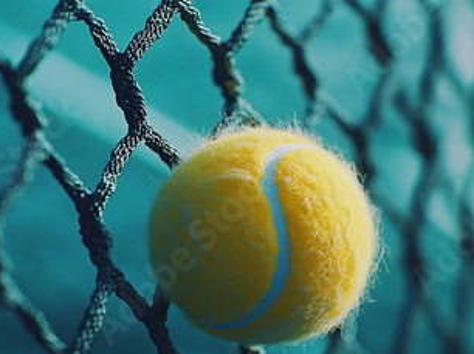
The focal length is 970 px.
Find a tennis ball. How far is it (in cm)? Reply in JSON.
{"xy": [264, 237], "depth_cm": 28.1}
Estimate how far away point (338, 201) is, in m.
0.293
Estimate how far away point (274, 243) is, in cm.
28.2
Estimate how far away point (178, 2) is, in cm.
34.0
